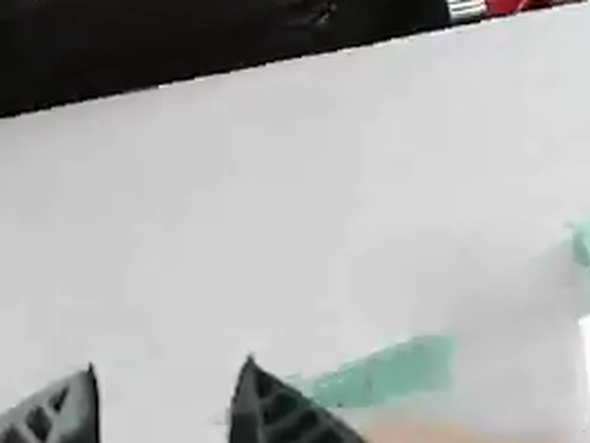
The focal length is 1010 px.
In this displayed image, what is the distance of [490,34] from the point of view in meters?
0.499

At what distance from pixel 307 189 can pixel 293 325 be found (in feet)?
0.251

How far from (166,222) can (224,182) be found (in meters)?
0.033

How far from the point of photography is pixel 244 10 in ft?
2.474

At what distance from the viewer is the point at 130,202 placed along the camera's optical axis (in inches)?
15.85

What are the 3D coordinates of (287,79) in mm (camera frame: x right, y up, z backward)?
(-4, 66, -471)

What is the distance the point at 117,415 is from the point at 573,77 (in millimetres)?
265

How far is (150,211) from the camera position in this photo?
0.397 metres

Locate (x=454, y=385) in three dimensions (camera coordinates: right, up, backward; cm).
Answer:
(4.9, -5.1, -32.9)

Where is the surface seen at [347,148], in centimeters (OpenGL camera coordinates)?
(2.2, 3.0, -42.9)

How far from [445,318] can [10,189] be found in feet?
0.605

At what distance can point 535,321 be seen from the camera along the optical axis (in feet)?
1.148

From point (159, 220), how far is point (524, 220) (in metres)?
0.137

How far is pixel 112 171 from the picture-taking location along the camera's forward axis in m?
0.418

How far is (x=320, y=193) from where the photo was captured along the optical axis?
1.328ft

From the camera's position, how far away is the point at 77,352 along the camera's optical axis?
33.9cm

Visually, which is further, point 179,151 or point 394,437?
point 179,151

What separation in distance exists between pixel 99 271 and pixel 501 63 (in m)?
0.218

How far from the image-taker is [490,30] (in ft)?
1.649
